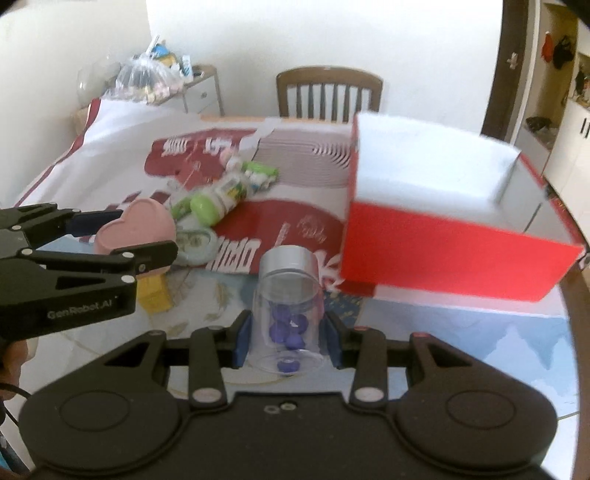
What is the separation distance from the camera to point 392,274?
0.27m

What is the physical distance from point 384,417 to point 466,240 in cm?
21.3

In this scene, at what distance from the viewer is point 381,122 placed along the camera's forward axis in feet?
1.14

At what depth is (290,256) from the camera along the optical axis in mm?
148

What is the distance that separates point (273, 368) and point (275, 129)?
0.56 meters

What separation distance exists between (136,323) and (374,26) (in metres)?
1.26

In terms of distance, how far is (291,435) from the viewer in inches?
1.79

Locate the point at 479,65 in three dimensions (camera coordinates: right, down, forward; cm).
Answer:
(83.9, -81.9, 77.1)

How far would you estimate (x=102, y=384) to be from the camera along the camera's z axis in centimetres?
5.1

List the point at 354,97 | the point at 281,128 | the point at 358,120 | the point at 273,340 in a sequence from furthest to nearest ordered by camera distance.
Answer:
the point at 354,97
the point at 281,128
the point at 358,120
the point at 273,340

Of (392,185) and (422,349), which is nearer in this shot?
(422,349)

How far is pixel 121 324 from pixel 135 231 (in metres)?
0.15

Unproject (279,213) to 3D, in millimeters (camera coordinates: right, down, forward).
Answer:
(-13, -52, 364)

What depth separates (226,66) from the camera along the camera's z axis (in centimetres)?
107.8

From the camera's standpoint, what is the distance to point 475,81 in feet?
2.74

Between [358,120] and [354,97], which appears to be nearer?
[358,120]

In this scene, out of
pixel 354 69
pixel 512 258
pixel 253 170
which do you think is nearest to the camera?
pixel 512 258

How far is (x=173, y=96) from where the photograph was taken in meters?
0.85

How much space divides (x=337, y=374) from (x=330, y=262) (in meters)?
0.13

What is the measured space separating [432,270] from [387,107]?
1.11 m

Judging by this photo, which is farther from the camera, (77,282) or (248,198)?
(248,198)

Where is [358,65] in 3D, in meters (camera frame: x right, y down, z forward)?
(0.300, -0.807, 0.963)

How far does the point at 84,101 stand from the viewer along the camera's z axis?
68.6cm
